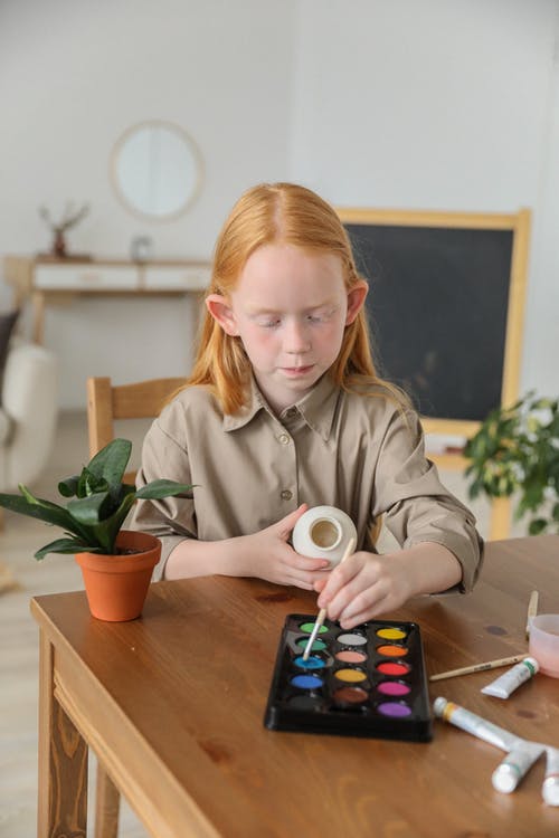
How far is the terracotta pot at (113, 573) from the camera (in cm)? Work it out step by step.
Edges: (120, 531), (120, 622)
Real size ~ 9.8 cm
Size in pixels = 622 - 531 = 91 px
Focal length ~ 990 px
Distance = focal length * real size / size in pixels = 990 * 9.8 / 91 = 106.6 cm
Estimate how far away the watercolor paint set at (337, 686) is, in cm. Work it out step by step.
Edges: (271, 680), (428, 680)
Real size ~ 14.5 cm
Size in pixels = 428 - 271 = 157 px
Distance = focal length * real size / size in pixels = 990 * 14.5 / 157 = 91.4 cm
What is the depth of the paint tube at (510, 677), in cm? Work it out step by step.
Edges: (485, 695), (534, 659)
Real size ~ 6.0 cm
Size in pixels = sqrt((534 - 485)**2 + (695 - 659)**2) = 61 px
Distance = focal length * real size / size in pixels = 990 * 6.0 / 61 = 97.4 cm
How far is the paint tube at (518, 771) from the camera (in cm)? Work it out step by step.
Edges: (535, 743), (497, 791)
Real size ~ 4.9 cm
Size in pixels = sqrt((535 - 497)**2 + (791 - 743)**2) = 61 px
Distance = focal length * real size / size in pixels = 990 * 4.9 / 61 = 79.5 cm
